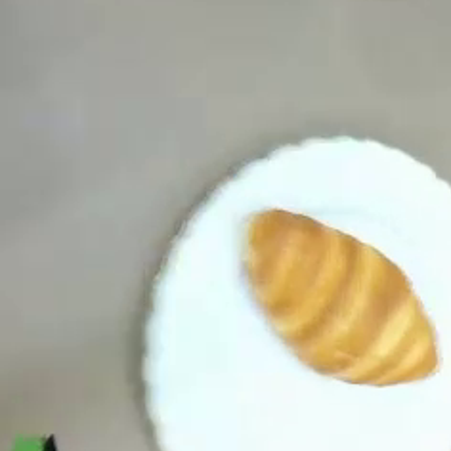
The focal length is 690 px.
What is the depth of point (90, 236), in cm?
32.9
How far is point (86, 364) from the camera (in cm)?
33.0
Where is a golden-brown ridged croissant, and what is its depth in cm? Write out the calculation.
Pixel: (341, 302)
Edge pixels: (290, 347), (383, 254)
Span in pixels = sqrt((383 - 290)^2 + (347 - 254)^2) = 132 px
Actual span ≈ 6.7 cm
Depth = focal length * actual span / span in pixels = 690 * 6.7 / 132 = 35.0 cm
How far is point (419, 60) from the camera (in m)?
0.399
